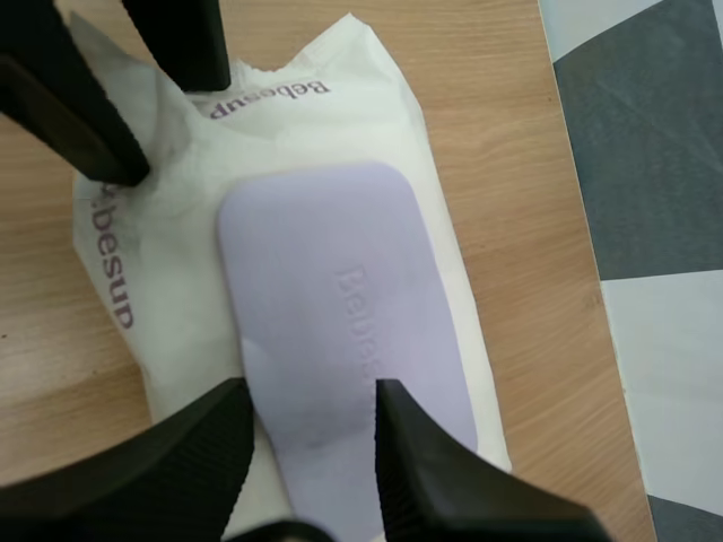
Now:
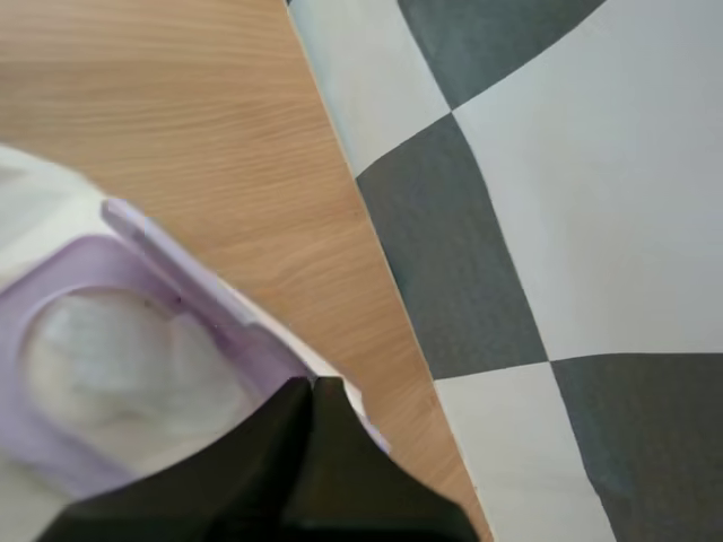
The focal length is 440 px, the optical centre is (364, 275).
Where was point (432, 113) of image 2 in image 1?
out of view
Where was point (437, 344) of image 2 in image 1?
[614, 244]
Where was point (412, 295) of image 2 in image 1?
[595, 191]
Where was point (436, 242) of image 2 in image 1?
[640, 134]
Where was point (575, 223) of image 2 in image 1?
out of view
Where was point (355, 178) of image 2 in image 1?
[553, 63]
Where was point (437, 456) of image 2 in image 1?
[594, 352]
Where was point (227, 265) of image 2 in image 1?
[438, 128]
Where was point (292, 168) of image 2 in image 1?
[498, 42]
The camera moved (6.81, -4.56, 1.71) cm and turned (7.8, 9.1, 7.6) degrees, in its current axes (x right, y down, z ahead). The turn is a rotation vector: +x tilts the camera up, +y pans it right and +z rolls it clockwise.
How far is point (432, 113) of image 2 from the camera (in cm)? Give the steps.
Same point in image 1: out of view, so can't triangulate
Depth ≈ 26.1 cm
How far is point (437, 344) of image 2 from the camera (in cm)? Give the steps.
Same point in image 1: (614, 244)
Lens distortion: small
Corrected for the turn = (614, 244) rotated by (-7.8, -9.1, -7.6) degrees = (526, 278)
Parallax in x = 526 - 437 = 89 px
Pixels from centre = 526 - 364 = 162 px
Depth = (focal length * move right - pixels from centre * move ahead) / parallax = (440 * 6.81 - 162 * 1.71) / 89 = (2996.4 - 277.02) / 89 = 2719.38 / 89 = 30.6 cm
